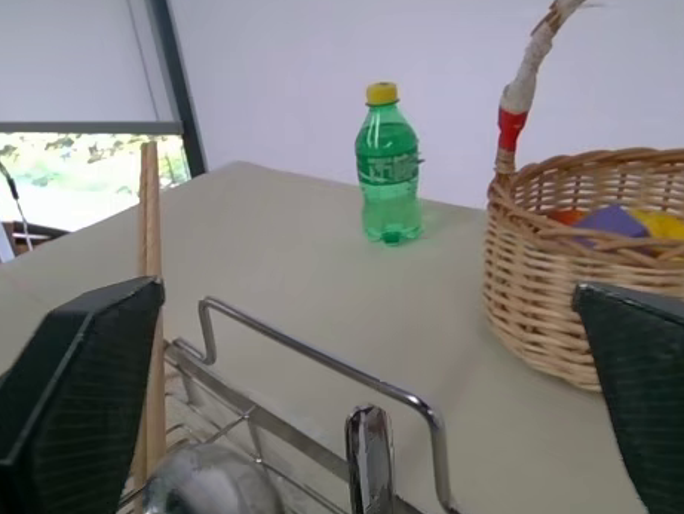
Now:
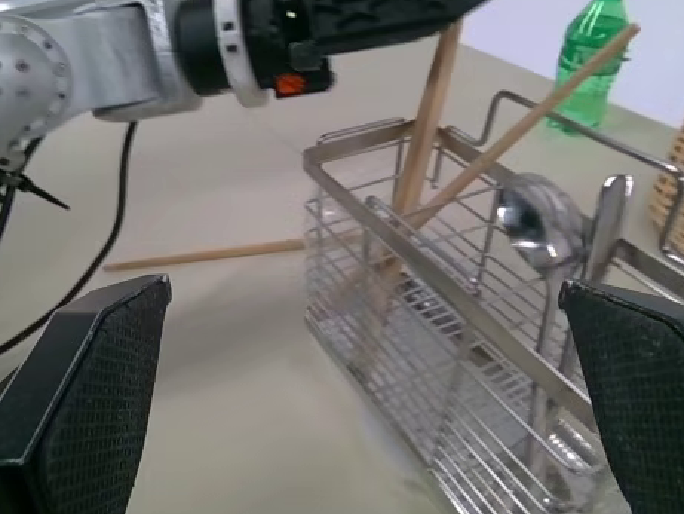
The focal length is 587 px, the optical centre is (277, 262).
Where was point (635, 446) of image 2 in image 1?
on the gripper
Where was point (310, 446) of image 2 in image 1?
out of view
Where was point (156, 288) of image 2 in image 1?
on the gripper
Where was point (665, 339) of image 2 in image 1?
on the gripper
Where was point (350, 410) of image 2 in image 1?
out of view
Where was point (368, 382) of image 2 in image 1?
out of view
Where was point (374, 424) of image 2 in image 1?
out of view
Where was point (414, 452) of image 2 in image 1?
out of view
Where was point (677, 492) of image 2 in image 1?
on the gripper
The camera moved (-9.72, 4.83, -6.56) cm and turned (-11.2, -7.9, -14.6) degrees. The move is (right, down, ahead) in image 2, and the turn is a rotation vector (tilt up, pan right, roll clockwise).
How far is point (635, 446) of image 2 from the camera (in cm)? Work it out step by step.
Same point in image 1: it moves with the camera, so can't triangulate
Estimated depth ≈ 8.0 cm
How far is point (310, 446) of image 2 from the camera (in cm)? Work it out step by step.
Same point in image 1: out of view, so can't triangulate
Estimated depth ≈ 32.2 cm
